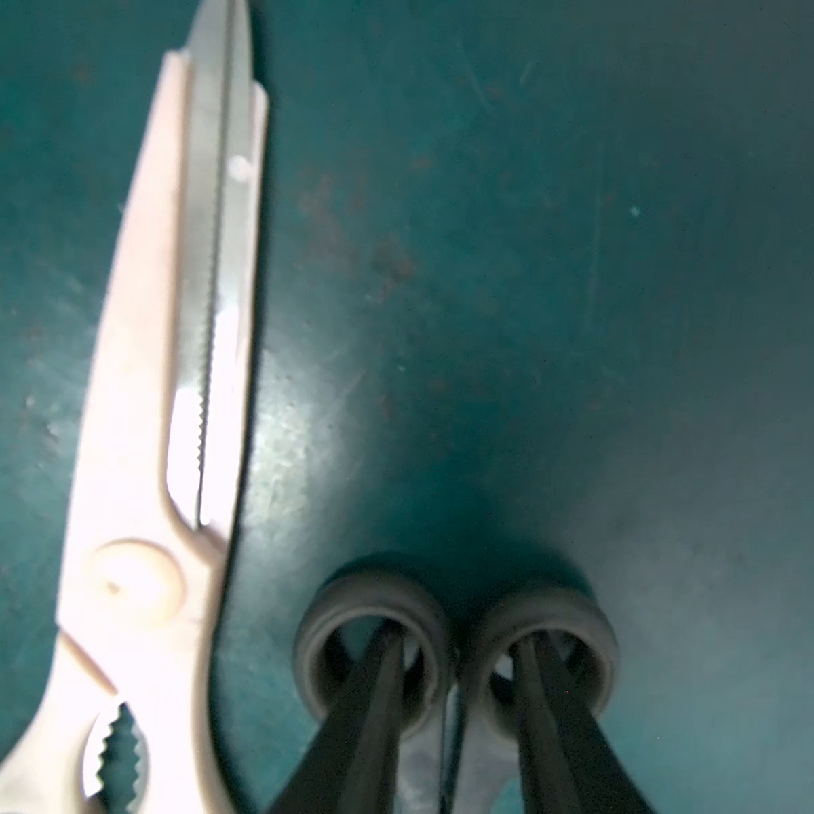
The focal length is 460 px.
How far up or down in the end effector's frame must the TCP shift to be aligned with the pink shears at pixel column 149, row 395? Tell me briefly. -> It's 5.4 cm up.
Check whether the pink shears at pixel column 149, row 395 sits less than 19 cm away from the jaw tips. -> yes
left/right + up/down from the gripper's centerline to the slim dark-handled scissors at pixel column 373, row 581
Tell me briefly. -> About 1.7 cm to the left and 1.8 cm up.
